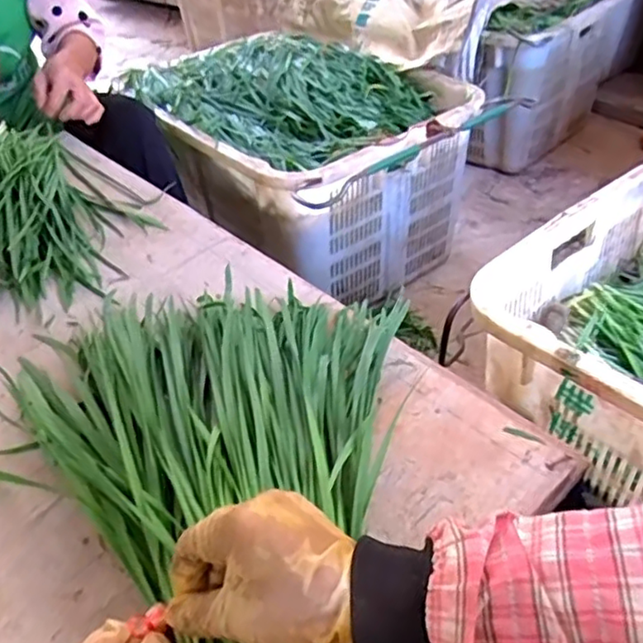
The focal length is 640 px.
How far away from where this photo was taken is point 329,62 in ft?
4.179

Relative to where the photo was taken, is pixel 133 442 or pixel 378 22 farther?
pixel 378 22

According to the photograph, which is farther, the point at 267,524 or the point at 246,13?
the point at 246,13

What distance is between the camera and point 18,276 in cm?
72.5

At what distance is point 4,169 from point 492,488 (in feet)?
2.411

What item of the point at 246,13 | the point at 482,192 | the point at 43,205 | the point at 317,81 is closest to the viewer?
the point at 43,205

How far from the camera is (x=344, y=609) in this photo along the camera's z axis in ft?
0.978

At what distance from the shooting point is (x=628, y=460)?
65.5 cm

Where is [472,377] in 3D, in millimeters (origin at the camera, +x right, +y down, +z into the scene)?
(259, 96, 1100)

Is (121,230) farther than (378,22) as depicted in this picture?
No

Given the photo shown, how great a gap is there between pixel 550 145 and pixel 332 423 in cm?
133.7

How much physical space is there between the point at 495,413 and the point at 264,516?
281 mm

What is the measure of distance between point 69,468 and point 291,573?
0.733ft

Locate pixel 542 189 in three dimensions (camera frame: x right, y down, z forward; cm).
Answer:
(51.8, -30.9, 150.3)

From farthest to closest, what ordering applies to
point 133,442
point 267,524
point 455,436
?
point 455,436 > point 133,442 > point 267,524

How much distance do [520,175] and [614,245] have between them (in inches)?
27.38

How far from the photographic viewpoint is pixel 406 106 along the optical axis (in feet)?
3.866

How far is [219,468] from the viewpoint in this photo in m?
0.430

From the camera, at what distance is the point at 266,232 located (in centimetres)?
110.3

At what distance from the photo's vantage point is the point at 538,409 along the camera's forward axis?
0.724m

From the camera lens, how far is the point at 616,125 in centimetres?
163.0

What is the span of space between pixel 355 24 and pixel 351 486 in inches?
43.64

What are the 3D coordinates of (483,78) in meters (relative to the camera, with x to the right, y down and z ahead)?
(0.359, -0.537, 1.419)
